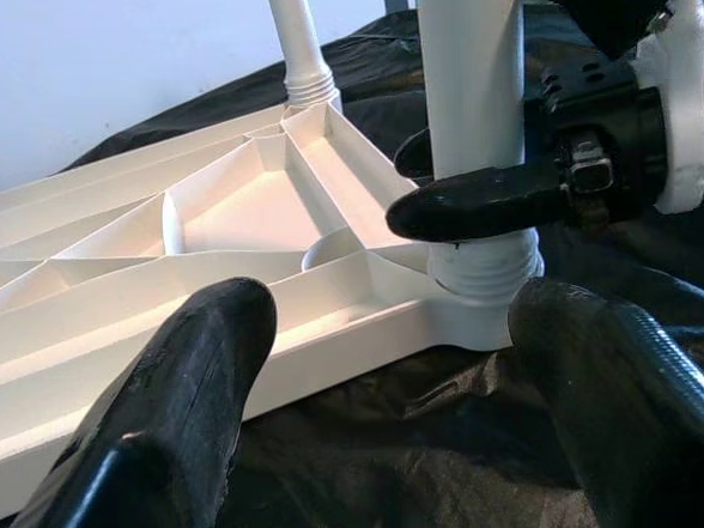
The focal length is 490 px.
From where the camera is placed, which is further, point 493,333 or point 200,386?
point 493,333

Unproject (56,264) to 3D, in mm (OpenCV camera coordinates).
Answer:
(-181, 0, 300)

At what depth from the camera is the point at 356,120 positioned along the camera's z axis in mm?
467

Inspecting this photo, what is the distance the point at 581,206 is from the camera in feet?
0.548

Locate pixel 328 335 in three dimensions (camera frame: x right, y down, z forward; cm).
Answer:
(-1.0, 3.2, 21.7)

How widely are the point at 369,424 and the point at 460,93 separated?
13.6cm

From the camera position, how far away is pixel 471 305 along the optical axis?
220mm

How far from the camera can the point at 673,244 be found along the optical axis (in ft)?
0.823

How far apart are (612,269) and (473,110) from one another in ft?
0.406

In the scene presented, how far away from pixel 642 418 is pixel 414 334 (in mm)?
169

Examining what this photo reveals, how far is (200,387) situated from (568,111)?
154 millimetres

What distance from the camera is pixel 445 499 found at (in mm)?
175

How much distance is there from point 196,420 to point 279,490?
146 mm

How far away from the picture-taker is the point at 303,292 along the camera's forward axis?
24.4 centimetres

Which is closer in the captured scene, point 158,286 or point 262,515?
point 262,515

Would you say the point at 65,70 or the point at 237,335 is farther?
the point at 65,70

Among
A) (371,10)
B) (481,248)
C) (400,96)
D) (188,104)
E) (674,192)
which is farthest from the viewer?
(371,10)

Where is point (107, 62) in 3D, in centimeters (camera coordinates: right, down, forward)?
(-30.7, -25.2, 61.1)

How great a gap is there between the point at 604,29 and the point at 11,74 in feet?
2.071

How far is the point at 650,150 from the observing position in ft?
0.515

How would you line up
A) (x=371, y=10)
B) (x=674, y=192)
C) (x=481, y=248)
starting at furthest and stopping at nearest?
(x=371, y=10) → (x=481, y=248) → (x=674, y=192)

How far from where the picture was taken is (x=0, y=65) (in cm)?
54.4

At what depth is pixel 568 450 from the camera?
81 millimetres
